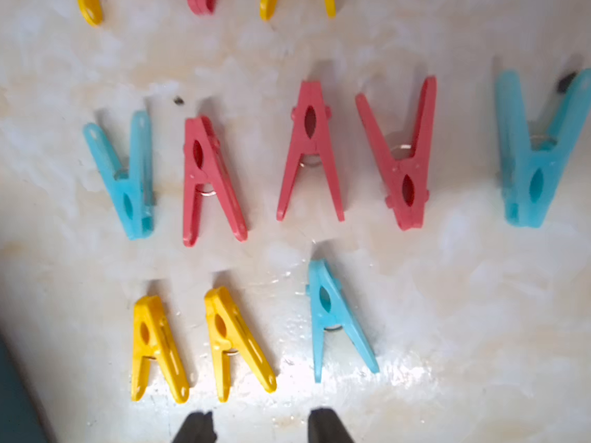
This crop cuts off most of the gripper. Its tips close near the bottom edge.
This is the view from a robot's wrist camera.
Measured from the fingertips, the red peg near [404, 174] is 0.11 metres away.
Compared with the jaws, the yellow peg near [230, 337] is off to the left.
Along where the gripper points, the separation between its tips and the yellow peg near [230, 337] is 0.07 metres.
